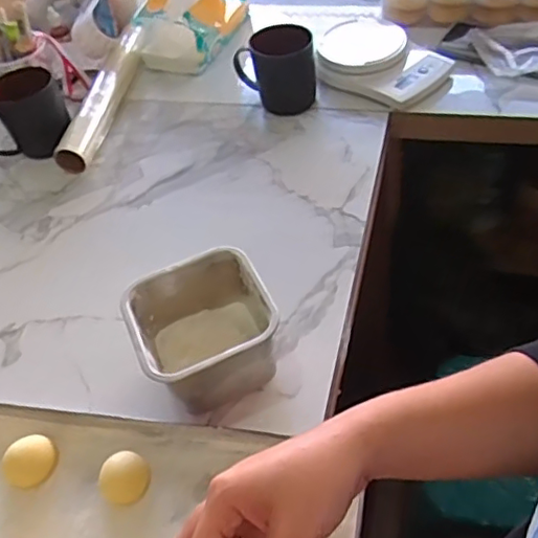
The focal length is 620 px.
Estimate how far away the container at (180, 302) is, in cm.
57.5
